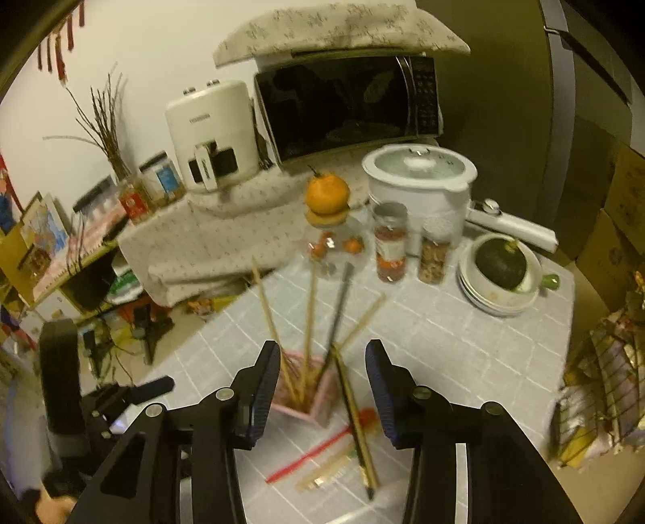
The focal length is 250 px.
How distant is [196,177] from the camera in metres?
0.559

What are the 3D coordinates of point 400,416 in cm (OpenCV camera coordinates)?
(2.6, 4.6, 7.4)

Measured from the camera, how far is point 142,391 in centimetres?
17.7

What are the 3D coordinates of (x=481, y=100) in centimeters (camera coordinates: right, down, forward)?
(47.3, -54.7, 47.4)

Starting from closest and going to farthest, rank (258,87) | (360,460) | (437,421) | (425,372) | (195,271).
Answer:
1. (437,421)
2. (360,460)
3. (425,372)
4. (258,87)
5. (195,271)

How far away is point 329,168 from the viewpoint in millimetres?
613

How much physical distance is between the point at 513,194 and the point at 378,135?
0.438 meters

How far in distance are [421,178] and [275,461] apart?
51.5 cm

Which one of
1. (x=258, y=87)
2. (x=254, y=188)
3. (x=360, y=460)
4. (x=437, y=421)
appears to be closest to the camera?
(x=437, y=421)

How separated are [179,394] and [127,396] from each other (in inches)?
9.97

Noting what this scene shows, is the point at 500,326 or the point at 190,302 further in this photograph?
the point at 190,302

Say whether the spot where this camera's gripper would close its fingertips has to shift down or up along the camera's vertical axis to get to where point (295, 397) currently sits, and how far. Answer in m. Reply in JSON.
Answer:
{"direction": "down", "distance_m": 0.109}

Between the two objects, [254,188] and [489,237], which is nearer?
[489,237]

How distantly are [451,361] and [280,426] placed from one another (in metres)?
0.280

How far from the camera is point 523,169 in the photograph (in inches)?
18.27

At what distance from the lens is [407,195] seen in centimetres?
39.2

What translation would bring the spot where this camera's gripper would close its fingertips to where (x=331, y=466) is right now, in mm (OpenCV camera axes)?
(9, 212, 140)

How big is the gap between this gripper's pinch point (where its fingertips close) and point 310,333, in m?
0.301

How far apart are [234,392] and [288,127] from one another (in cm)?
56.3

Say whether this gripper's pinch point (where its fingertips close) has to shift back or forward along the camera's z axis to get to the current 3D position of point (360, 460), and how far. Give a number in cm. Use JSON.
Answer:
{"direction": "forward", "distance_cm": 13.8}

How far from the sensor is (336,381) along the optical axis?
35.7 cm

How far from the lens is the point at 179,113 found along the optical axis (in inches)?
16.96

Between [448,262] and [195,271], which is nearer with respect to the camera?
[448,262]

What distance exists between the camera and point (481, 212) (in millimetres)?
405

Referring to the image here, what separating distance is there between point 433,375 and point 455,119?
817mm

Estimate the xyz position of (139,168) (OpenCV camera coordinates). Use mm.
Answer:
(-529, -329, 510)

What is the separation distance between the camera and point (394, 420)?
0.073 m
